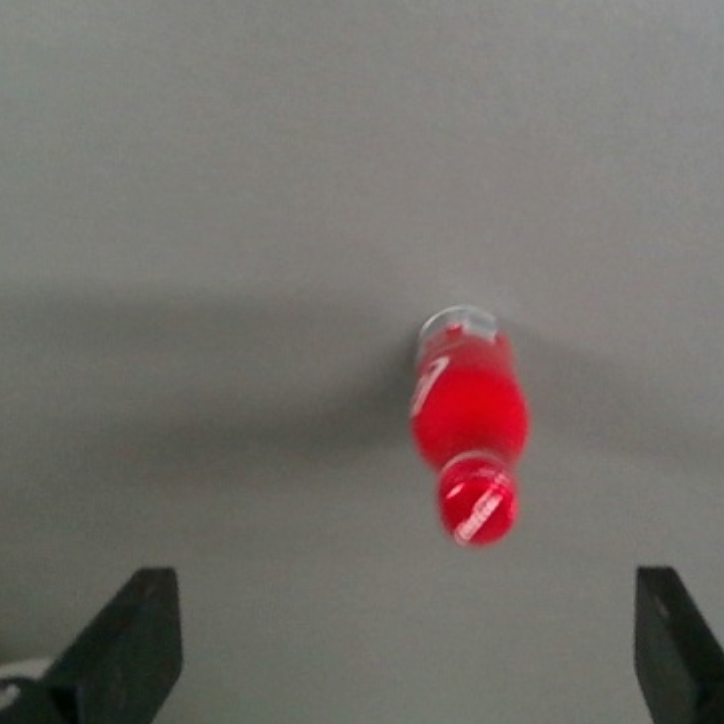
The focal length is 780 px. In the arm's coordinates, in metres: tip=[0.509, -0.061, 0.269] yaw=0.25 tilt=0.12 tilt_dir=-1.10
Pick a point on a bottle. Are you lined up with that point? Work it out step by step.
Bottle: at (467, 403)
Spot straight below the gripper: (417, 291)
Gap right in the image ≈ 0.021 m
Gap up in the image ≈ -0.017 m
Image right, in the arm's axes = (cos(yaw), sin(yaw)) = (cos(0.25), sin(0.25)) = (0.969, 0.247)
Image up, in the arm's axes = (-sin(yaw), cos(yaw)) = (-0.247, 0.969)
Move = gap right * image right + gap up * image up = 0.021 * (0.969, 0.247) + (-0.017) * (-0.247, 0.969) = (0.025, -0.011) m
Goal = tip + move = (0.509, -0.061) + (0.025, -0.011) = (0.534, -0.072) m
Distance to move = sqrt(0.025^2 + (-0.011)^2) = 0.027 m
Lined up (within 0.02 m)? 0.027 >= 0.02, so no
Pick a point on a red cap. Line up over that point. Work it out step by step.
Red cap: at (475, 483)
Spot straight below the gripper: (417, 291)
Gap right in the image ≈ 0.020 m
Gap up in the image ≈ -0.026 m
Image right, in the arm's axes = (cos(yaw), sin(yaw)) = (cos(0.25), sin(0.25)) = (0.969, 0.247)
Image up, in the arm's axes = (-sin(yaw), cos(yaw)) = (-0.247, 0.969)
Move = gap right * image right + gap up * image up = 0.020 * (0.969, 0.247) + (-0.026) * (-0.247, 0.969) = (0.026, -0.020) m
Goal = tip + move = (0.509, -0.061) + (0.026, -0.020) = (0.535, -0.081) m
Distance to move = sqrt(0.026^2 + (-0.020)^2) = 0.033 m
Lined up already (within 0.02 m)? 0.033 >= 0.02, so no
